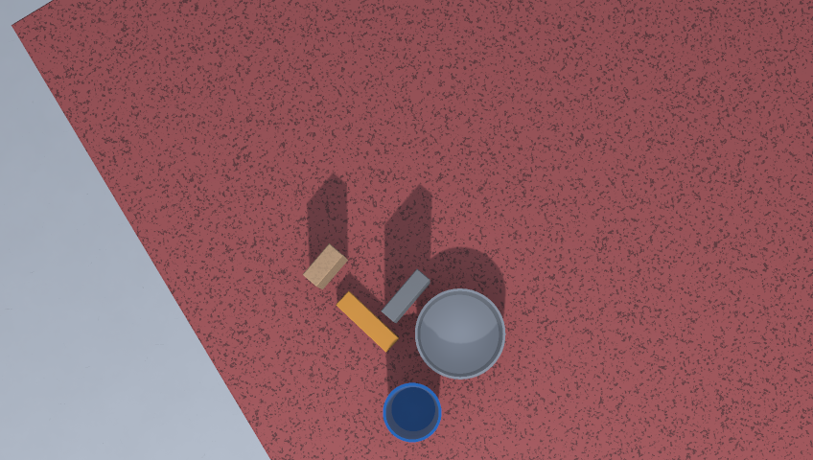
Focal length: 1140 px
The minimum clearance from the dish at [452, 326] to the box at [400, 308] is 1.1 cm.
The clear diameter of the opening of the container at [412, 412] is 5.1 cm.
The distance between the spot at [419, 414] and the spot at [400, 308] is 12.8 cm.
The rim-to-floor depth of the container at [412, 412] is 5.6 cm.
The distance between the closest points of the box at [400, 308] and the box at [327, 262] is 6.3 cm.
